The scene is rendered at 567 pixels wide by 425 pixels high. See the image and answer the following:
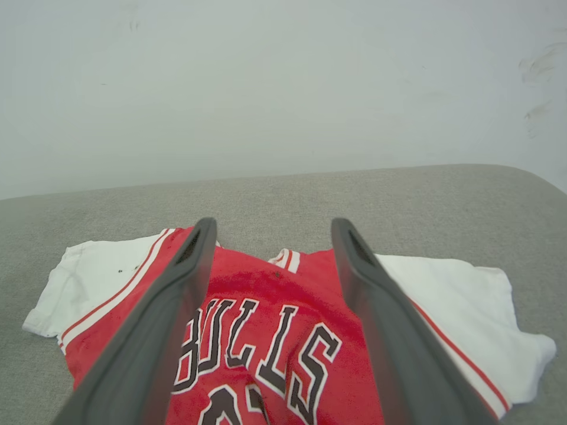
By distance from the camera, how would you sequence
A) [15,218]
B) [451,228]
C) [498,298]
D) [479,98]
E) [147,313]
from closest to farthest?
[147,313], [498,298], [451,228], [15,218], [479,98]

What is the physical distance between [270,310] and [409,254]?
0.159m

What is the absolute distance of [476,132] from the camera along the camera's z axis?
0.584 meters

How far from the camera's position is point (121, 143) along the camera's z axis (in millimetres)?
628

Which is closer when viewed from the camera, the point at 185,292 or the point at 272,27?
the point at 185,292

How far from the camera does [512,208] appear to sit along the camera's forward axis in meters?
0.354

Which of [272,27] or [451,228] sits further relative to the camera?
[272,27]

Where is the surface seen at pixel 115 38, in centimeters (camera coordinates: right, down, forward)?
(-31.4, -32.8, 51.1)

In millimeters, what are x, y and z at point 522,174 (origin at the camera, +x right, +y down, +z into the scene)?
(357, -57, 437)

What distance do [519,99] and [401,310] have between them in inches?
26.46

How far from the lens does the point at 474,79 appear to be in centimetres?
52.9

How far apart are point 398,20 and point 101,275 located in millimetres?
585

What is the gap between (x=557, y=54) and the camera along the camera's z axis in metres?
0.498

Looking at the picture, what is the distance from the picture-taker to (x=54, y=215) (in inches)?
17.21

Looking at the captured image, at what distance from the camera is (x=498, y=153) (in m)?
0.606

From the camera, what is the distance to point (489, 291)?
0.823 ft

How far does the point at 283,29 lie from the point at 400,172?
0.318 meters

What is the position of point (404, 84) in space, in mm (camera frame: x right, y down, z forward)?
(225, -238, 540)

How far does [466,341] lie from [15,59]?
0.855 m

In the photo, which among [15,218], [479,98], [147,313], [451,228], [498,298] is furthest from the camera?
[479,98]

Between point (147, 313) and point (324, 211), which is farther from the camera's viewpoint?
point (324, 211)

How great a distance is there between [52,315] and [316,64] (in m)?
0.537

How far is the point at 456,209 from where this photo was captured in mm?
355
